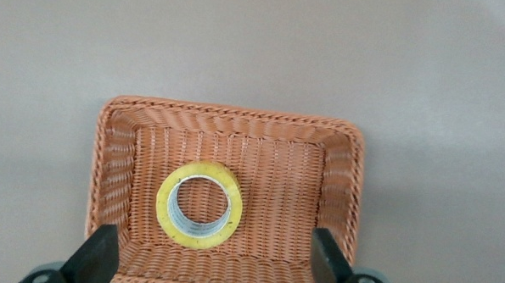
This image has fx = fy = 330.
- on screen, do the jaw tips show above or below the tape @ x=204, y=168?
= below
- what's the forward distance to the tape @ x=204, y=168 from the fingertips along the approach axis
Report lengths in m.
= 0.269
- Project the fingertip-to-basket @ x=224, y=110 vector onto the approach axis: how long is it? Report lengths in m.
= 0.263
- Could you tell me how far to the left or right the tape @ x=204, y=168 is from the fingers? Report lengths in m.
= 0.032 to the left
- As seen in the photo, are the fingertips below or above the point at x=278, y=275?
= above
